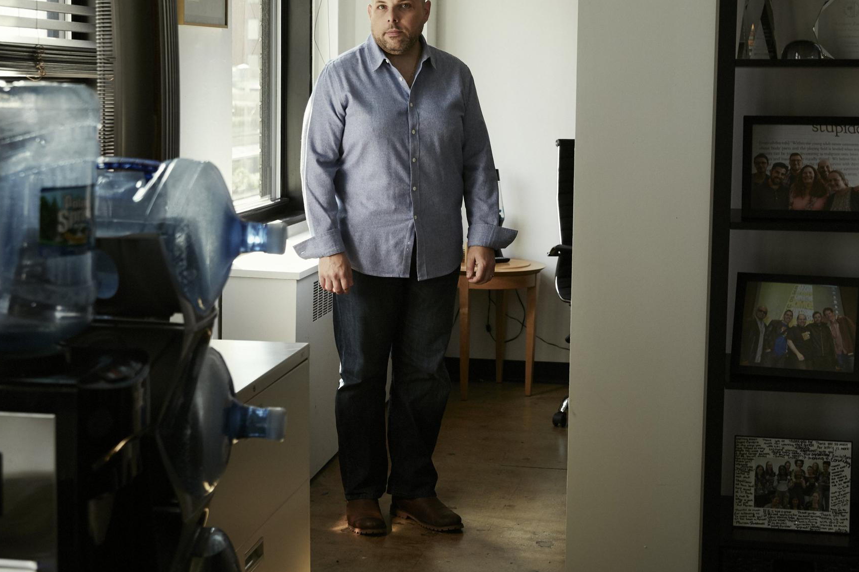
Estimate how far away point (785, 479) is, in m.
2.36
